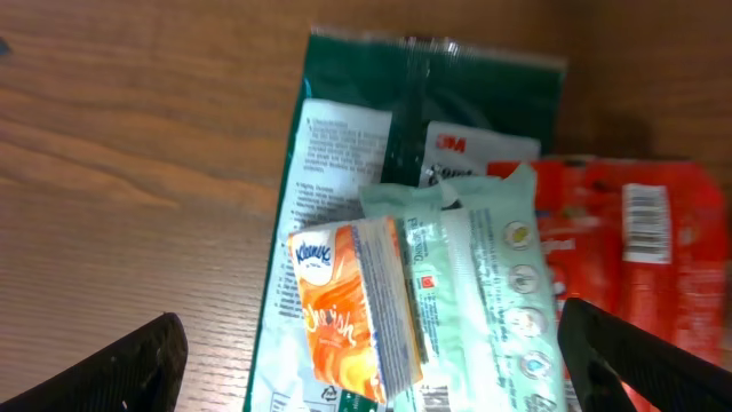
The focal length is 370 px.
The axial distance from the jaws to the glossy green pouch @ x=397, y=93 is 13.5 cm.
In this image, the glossy green pouch @ x=397, y=93 sits on the gripper's right.
The approach depth from the fingertips to the orange tissue pack @ x=344, y=253 is about 5.6 cm.
